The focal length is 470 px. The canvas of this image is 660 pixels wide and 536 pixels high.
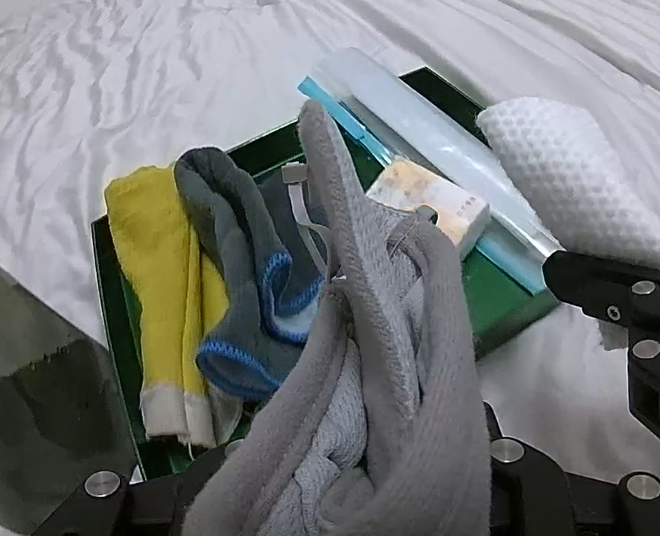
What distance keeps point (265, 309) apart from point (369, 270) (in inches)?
4.85

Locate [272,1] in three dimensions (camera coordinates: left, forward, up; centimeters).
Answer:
(7.8, 52.3, 33.7)

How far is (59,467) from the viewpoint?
187 mm

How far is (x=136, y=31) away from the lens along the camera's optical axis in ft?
1.767

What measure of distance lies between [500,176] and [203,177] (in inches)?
7.23

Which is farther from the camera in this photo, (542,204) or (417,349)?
(542,204)

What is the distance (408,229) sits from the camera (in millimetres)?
110

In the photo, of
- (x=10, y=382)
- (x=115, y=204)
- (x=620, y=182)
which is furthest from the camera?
(x=115, y=204)

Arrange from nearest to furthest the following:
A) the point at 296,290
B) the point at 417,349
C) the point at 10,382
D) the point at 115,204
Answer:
the point at 417,349 → the point at 10,382 → the point at 296,290 → the point at 115,204

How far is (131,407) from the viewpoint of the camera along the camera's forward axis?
0.737 ft

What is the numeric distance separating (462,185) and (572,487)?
0.743 ft

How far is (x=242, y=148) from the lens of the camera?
12.68 inches

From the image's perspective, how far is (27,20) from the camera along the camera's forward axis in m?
0.707

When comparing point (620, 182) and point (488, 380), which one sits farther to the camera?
point (488, 380)

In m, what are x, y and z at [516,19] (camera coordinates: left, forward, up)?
(-0.203, 0.435, 0.275)

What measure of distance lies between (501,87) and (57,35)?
69.2 centimetres

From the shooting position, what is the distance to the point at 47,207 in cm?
34.9

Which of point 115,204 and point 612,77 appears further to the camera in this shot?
point 612,77

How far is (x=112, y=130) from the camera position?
1.309 ft

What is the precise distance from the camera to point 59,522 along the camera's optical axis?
0.204 feet

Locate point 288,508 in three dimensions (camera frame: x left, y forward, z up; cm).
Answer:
(0.7, 6.5, -3.7)

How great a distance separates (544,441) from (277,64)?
1.289 ft

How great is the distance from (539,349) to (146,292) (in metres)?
0.216
